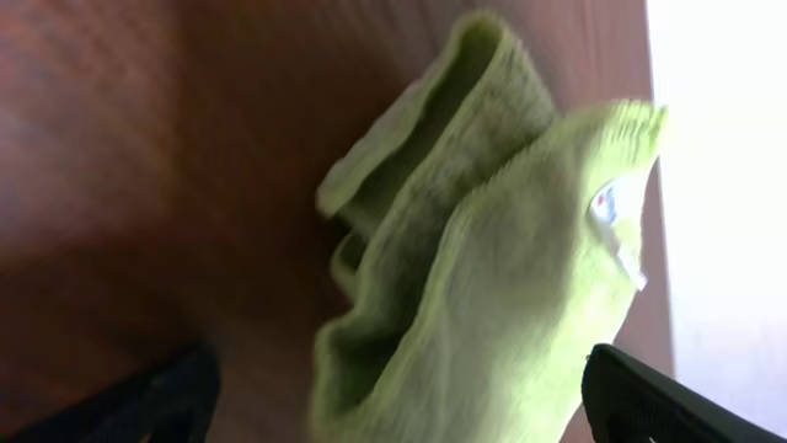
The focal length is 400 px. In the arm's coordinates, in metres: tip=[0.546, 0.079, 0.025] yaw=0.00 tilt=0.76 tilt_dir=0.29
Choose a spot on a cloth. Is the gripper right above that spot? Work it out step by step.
Cloth: pixel (487, 284)
Spot straight below the gripper: (392, 363)
Offset right in the picture ≈ 0.021 m
Offset up in the picture ≈ 0.018 m
Picture right, in the arm's axes = (cos(yaw), sin(yaw)) = (cos(0.00), sin(0.00)) = (1.000, 0.000)
Picture up, in the arm's axes = (-sin(yaw), cos(yaw)) = (0.000, 1.000)
Move = offset right · picture right + offset up · picture up = 0.021 · (1.000, 0.000) + 0.018 · (0.000, 1.000) = (0.021, 0.018) m
Target = tip + move = (0.546, 0.079) + (0.021, 0.018) = (0.567, 0.097) m
Distance to move = √(0.021² + 0.018²) = 0.028 m
Lined up (within 0.02 m)? 0.028 ≥ 0.02, so no
